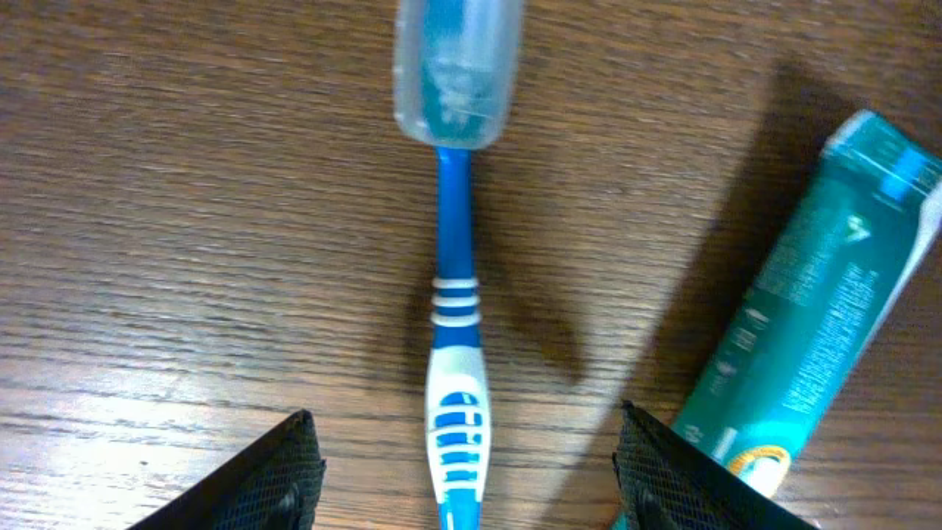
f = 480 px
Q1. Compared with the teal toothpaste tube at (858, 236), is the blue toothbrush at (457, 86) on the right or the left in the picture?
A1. Left.

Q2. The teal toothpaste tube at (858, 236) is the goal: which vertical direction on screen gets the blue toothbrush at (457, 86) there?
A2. Down.

